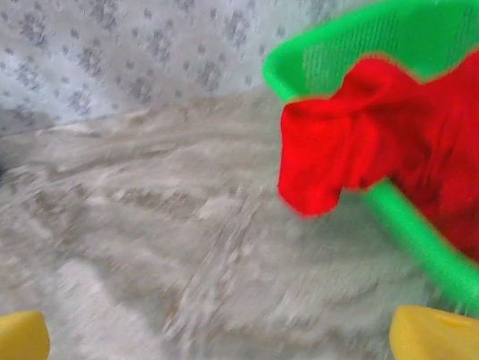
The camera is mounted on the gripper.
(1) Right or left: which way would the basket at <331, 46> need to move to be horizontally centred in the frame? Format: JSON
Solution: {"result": "left"}
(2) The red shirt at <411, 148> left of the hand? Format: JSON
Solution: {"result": false}
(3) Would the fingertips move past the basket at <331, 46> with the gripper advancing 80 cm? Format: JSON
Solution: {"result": true}
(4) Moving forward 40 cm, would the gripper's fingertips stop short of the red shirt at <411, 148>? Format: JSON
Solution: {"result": false}
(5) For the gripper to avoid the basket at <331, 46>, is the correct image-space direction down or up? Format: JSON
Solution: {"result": "down"}
